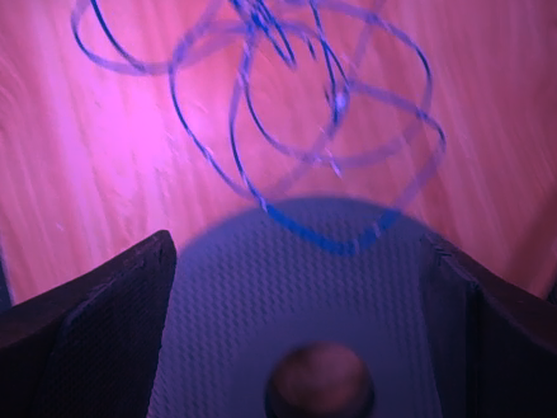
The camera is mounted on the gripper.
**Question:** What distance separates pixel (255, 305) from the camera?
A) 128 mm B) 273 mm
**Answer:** B) 273 mm

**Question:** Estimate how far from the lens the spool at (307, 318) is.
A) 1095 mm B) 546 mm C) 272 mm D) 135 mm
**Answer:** C) 272 mm

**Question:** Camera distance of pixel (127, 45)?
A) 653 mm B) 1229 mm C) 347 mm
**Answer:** C) 347 mm

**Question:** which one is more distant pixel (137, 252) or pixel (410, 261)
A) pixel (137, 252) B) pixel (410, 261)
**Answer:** B) pixel (410, 261)

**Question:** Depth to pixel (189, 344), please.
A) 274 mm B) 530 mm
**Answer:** A) 274 mm

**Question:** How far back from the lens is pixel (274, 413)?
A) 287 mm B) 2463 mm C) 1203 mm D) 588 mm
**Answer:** A) 287 mm

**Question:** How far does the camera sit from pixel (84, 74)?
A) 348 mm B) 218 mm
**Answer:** A) 348 mm

